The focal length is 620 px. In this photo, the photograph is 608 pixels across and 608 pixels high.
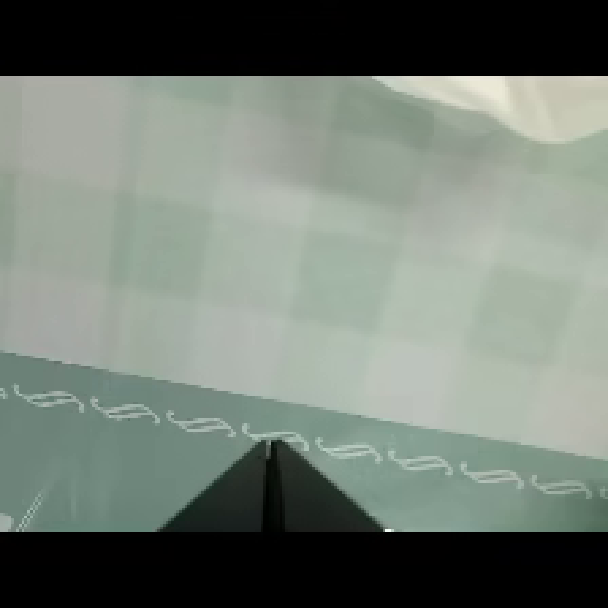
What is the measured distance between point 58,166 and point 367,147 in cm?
12.3

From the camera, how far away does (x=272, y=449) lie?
186mm

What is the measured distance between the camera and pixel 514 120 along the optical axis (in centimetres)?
24.3

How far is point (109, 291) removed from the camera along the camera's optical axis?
269 millimetres

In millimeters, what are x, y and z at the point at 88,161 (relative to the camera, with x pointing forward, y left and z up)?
(247, 70, 70)

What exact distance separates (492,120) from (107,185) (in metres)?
0.154

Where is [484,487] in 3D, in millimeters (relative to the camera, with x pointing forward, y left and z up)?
(313, -111, -75)

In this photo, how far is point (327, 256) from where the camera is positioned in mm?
263

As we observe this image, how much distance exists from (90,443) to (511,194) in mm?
221

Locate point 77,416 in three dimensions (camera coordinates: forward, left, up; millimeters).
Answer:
(296, 89, -38)

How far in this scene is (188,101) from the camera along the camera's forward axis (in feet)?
0.784

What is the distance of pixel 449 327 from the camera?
0.277m

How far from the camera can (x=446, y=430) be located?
299 millimetres

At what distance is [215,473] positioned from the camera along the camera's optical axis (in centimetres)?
30.8

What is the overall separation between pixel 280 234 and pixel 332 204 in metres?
0.024

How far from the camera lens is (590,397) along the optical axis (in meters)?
0.292

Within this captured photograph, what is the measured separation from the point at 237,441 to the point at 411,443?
84 mm

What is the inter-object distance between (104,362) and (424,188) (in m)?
0.158
